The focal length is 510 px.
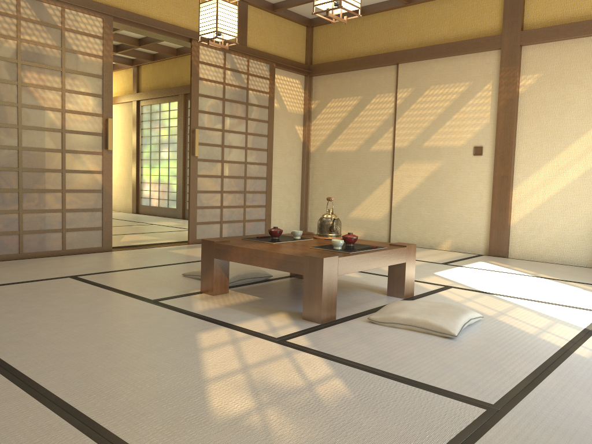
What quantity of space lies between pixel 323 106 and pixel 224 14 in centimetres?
332

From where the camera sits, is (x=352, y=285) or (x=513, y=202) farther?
(x=513, y=202)

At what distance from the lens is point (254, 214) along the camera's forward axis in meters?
6.52

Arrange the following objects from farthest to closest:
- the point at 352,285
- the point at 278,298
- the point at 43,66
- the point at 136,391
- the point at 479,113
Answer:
the point at 479,113, the point at 43,66, the point at 352,285, the point at 278,298, the point at 136,391

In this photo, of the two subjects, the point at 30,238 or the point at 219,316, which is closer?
the point at 219,316

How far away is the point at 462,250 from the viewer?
5.87 metres

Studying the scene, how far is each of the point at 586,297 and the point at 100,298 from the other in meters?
3.24

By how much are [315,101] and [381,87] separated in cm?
107

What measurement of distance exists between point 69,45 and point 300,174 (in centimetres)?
353

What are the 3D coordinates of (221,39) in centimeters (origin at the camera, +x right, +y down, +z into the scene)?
(-57, -140, 394)

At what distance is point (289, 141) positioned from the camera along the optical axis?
278 inches

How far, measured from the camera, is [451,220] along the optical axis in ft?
19.5

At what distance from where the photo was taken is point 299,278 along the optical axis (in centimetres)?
391

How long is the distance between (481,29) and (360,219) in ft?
8.74

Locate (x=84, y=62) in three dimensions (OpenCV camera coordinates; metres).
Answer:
(-1.95, -1.47, 4.72)

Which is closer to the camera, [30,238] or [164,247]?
[30,238]

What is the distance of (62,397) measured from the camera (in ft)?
5.59

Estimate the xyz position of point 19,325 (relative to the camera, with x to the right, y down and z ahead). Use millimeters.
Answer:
(-1347, 503, 2497)

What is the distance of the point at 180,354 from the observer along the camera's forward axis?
215 centimetres

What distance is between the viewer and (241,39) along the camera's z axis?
6211 mm

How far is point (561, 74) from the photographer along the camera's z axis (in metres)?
5.12

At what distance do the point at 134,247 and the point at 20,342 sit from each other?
3.26 m

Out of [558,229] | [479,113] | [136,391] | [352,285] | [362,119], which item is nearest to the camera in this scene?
[136,391]
